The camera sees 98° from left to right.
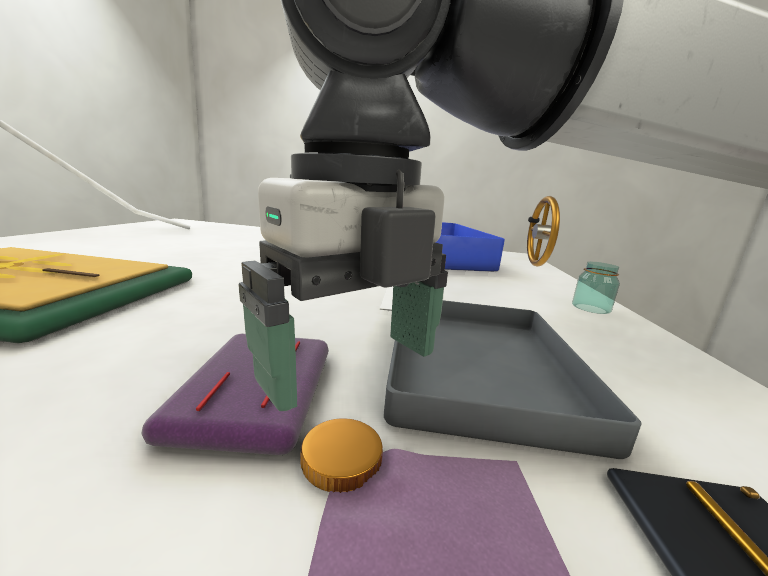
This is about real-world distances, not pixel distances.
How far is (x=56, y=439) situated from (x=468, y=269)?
807 millimetres

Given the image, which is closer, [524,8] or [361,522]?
[524,8]

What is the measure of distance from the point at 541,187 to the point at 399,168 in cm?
222.3

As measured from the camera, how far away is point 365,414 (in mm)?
294

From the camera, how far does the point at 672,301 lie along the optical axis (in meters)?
2.178

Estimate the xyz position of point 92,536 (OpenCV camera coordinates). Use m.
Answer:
(-0.155, 0.133, 0.179)

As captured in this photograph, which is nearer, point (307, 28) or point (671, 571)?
point (307, 28)

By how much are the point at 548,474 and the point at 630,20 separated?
0.902ft

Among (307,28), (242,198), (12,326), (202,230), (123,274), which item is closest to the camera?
(307,28)

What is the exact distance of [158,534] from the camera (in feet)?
0.600

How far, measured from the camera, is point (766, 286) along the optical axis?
190.2 centimetres

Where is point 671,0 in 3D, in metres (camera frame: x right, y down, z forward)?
(0.131, -0.131, 0.153)

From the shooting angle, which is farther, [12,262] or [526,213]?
[526,213]

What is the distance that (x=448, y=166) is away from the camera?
2105 mm

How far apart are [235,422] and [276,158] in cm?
226.7

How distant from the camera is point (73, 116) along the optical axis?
1435mm

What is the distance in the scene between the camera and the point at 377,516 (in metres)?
0.200

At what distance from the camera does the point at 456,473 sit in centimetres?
23.9

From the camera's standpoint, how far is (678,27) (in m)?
0.157

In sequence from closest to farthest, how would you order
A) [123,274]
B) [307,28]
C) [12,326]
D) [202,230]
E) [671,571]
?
[307,28], [671,571], [12,326], [123,274], [202,230]

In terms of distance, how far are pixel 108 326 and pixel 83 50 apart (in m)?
1.767

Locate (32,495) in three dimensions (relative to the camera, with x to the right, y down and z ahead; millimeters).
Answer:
(-207, 122, 198)

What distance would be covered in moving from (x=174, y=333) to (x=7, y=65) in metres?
1.585
